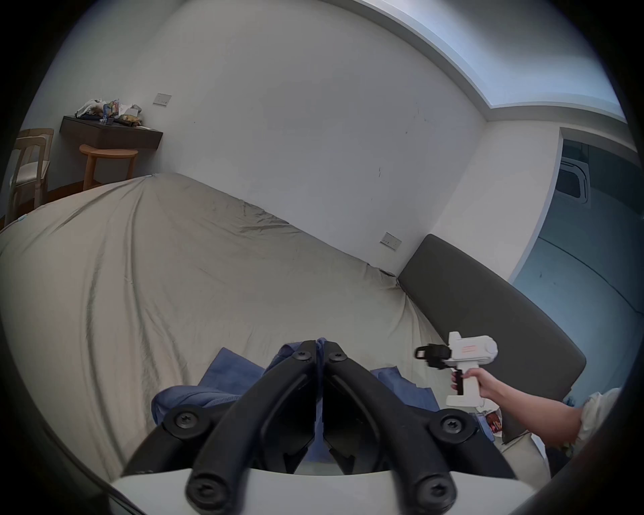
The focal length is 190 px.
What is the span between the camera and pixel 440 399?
467 mm

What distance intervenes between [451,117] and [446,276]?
1324 millimetres

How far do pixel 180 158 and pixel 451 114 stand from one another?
2.165 meters

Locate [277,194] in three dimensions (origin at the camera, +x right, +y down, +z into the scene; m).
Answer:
(-0.308, -0.440, 1.236)

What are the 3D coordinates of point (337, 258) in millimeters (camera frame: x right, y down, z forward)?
(102, -1, 1241)

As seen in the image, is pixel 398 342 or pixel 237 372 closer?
pixel 237 372

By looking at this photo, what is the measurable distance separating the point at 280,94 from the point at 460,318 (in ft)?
5.877

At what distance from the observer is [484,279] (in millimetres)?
827

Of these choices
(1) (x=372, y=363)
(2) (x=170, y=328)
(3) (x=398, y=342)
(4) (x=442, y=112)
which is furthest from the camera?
(4) (x=442, y=112)

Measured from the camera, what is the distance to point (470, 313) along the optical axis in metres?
0.832

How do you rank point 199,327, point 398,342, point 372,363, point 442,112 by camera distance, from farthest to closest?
point 442,112 → point 398,342 → point 372,363 → point 199,327

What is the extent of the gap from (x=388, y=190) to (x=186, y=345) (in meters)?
1.433

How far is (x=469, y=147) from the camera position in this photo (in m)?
1.177

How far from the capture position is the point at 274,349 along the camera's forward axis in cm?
40.2

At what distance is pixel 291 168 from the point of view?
117.5 cm

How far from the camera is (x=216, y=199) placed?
0.999 m

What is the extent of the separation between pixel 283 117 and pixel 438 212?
4.624 feet

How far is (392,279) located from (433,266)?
363 mm

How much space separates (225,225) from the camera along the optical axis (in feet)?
2.587

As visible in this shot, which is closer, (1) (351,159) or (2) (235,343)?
(2) (235,343)

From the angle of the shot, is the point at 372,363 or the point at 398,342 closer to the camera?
the point at 372,363

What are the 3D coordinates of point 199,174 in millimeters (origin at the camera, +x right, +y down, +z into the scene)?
(-873, -598, 1092)

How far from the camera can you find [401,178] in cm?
127.3
